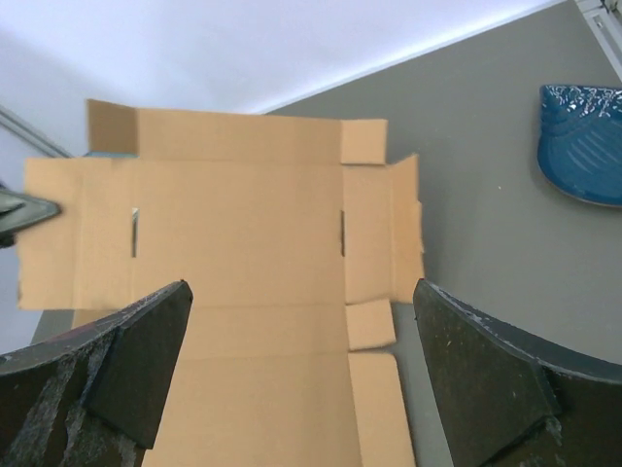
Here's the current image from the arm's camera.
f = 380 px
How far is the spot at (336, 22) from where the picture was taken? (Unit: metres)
roughly 0.670 m
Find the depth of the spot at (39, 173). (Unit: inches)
roughly 17.0 in
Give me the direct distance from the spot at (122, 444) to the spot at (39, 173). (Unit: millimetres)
roughly 444 mm
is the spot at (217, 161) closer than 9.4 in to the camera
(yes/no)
no
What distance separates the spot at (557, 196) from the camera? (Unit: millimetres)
roughly 456 mm
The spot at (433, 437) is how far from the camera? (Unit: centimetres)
roughly 39.5 cm
